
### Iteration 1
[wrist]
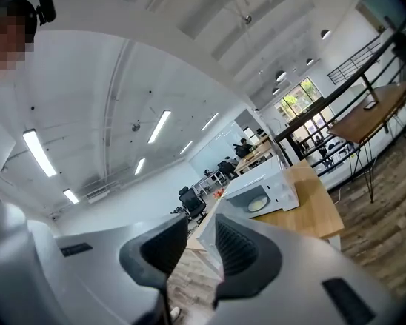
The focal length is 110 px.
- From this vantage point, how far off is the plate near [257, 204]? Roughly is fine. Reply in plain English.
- I'd say 0.7 m.
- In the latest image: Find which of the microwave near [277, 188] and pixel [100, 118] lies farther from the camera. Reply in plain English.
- Pixel [100, 118] is further away.
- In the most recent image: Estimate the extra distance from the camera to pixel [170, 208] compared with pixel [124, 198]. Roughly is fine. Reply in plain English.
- 0.9 m behind.

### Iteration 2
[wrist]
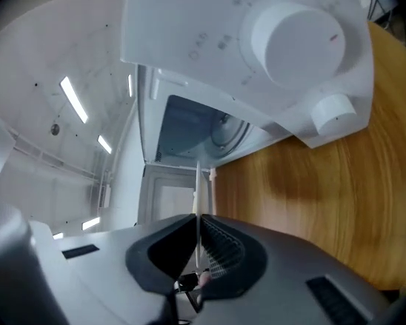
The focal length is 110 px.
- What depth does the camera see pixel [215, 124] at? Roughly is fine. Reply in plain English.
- It's 0.4 m away.
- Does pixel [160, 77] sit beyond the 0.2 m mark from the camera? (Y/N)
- N
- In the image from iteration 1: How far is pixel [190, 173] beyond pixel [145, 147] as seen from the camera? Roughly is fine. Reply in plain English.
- I'd say 2.2 m.
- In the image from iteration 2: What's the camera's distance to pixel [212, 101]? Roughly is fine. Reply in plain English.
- Approximately 0.1 m.
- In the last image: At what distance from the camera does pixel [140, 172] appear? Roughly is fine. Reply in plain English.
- Depth: 4.8 m.
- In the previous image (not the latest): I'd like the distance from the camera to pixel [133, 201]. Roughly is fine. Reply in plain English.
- Depth: 4.5 m.
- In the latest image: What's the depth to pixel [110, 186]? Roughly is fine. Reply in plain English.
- Estimated at 3.9 m.
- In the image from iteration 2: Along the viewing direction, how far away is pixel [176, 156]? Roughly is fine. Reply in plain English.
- Its depth is about 0.4 m.
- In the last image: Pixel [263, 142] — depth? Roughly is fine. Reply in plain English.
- About 0.2 m.
